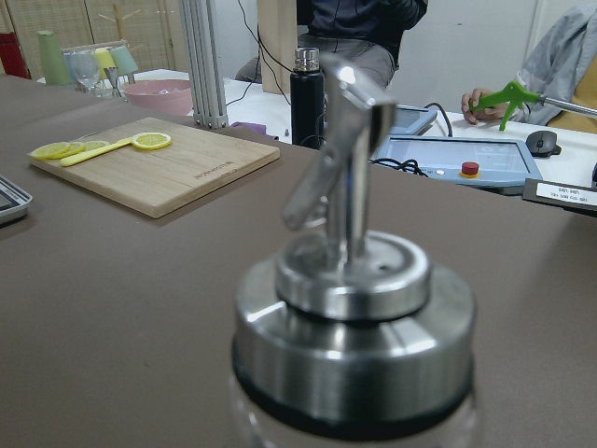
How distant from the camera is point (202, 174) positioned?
59.0cm

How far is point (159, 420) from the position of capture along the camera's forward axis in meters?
0.280

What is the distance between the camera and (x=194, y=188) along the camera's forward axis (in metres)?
0.552

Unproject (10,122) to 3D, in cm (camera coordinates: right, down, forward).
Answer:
(-60.5, -20.9, 90.0)

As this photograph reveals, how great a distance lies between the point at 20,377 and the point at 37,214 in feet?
0.928

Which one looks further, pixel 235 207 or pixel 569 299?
pixel 235 207

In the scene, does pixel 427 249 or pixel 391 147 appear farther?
pixel 391 147

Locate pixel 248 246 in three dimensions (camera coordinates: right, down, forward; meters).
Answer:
(-0.054, 0.026, 0.458)

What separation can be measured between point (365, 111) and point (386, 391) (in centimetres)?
12.4

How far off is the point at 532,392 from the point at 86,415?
11.73 inches

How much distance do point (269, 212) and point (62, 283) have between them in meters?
0.231

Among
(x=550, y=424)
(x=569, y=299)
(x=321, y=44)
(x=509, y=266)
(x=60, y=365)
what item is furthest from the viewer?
(x=321, y=44)

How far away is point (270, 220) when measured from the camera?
0.505m

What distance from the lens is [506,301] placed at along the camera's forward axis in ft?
1.214

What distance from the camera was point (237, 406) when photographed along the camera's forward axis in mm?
287

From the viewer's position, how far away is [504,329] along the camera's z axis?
0.340 metres

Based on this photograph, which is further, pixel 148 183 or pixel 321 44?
pixel 321 44

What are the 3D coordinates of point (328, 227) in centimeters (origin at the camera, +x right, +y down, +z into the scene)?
(1.4, 0.2, 20.4)

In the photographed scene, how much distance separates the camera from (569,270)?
0.405m

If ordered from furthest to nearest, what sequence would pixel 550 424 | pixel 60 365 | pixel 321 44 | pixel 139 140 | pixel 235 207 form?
pixel 321 44, pixel 139 140, pixel 235 207, pixel 60 365, pixel 550 424

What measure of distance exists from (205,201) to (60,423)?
320 mm

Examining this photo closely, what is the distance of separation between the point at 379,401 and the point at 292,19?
144.7cm

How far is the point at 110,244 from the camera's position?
472 millimetres
